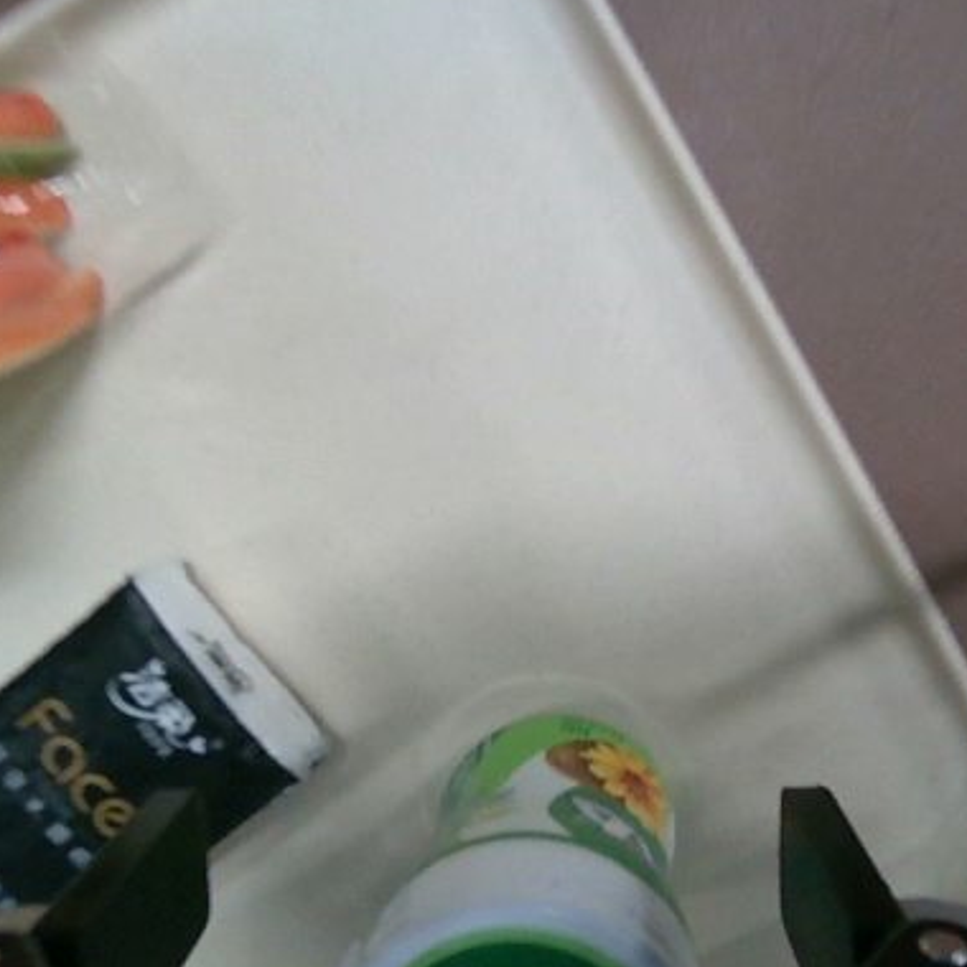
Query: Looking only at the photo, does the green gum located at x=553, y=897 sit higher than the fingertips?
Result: No
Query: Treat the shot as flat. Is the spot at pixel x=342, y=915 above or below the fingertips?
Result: Below
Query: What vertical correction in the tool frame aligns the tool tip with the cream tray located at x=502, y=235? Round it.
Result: 9 cm up
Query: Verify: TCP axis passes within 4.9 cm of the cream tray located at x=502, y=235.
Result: No
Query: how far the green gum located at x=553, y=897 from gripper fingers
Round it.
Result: Around 2 cm
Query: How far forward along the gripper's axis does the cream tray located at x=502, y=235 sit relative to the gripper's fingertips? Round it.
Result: Around 7 cm
